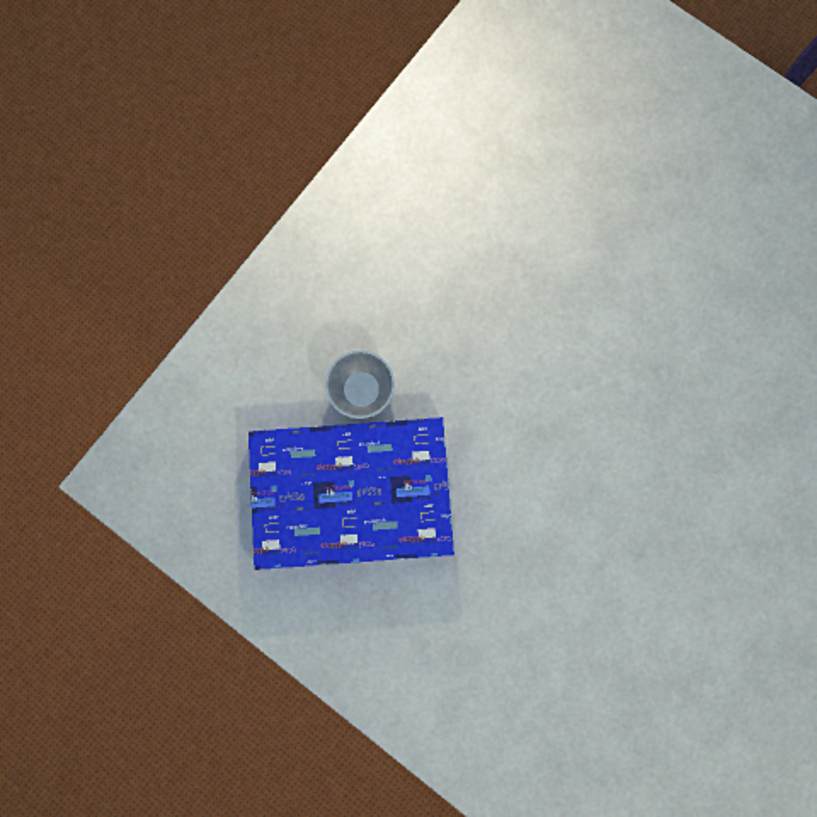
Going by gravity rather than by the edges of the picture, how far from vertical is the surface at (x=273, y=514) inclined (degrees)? 90 deg
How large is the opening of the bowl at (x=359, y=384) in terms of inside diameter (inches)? 3.2 inches
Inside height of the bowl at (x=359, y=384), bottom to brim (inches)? 1.5 inches
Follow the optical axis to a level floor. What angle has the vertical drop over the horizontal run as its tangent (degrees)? 82 deg
